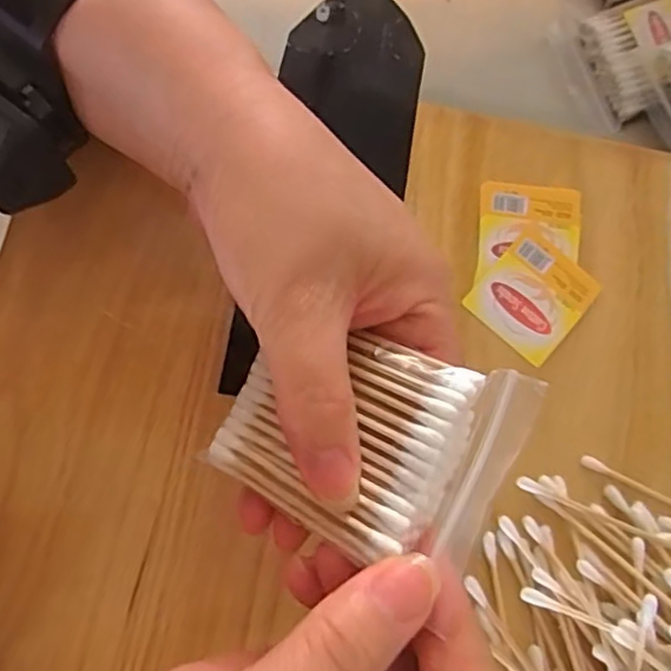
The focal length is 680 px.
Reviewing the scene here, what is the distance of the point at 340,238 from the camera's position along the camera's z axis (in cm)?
19.0

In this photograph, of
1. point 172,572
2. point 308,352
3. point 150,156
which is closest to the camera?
point 308,352

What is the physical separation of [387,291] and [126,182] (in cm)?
14.6

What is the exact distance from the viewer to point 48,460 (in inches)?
10.75

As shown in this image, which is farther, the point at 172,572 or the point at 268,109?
the point at 172,572

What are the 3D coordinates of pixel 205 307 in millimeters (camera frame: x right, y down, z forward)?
(-51, -12, 274)

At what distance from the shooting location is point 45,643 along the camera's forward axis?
26.4cm

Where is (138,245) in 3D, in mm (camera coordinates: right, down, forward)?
(-80, -37, 281)

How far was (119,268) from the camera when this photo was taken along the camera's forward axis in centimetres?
28.0

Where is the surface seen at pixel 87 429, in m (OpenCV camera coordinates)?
(-0.094, 0.035, 0.273)

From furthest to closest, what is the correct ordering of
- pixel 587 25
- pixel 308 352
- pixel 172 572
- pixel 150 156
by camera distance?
pixel 587 25
pixel 172 572
pixel 150 156
pixel 308 352

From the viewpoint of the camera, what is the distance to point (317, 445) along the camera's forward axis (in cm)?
19.0

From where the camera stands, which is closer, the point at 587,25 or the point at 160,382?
the point at 160,382

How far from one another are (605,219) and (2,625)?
10.95 inches

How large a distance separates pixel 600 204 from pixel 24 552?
0.264 m

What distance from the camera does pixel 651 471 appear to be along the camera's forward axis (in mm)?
266

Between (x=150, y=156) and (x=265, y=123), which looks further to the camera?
(x=150, y=156)

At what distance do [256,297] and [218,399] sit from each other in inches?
3.52

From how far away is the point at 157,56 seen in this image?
0.679 ft

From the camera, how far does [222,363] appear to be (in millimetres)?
273

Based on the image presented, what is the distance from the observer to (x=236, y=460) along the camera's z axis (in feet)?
0.712

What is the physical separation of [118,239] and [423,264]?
142mm

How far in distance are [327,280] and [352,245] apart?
0.012 metres
